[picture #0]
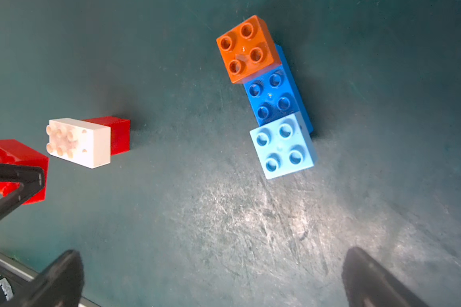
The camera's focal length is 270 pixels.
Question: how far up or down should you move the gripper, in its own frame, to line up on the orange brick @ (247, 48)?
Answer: 4.6 centimeters up

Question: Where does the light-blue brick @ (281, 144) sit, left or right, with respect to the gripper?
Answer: Right

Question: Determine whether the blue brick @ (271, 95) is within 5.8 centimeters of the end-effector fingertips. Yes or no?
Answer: No

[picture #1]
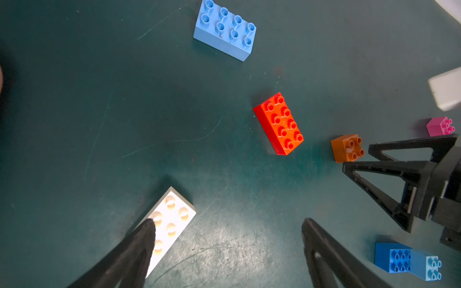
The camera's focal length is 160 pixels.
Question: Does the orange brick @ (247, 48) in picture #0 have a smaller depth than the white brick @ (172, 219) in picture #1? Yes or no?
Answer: No

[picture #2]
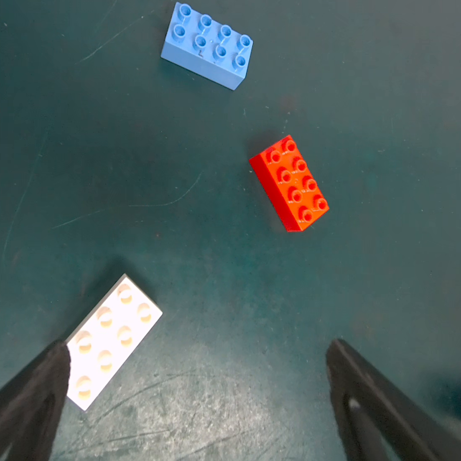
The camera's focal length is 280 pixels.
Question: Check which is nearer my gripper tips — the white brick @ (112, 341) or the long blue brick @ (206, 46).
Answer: The white brick

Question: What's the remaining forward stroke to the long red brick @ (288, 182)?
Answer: 12.9 centimeters

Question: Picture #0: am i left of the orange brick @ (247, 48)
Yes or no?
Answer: Yes

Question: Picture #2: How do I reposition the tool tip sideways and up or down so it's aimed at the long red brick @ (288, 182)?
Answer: 6.7 centimeters to the right / 0.8 centimeters up

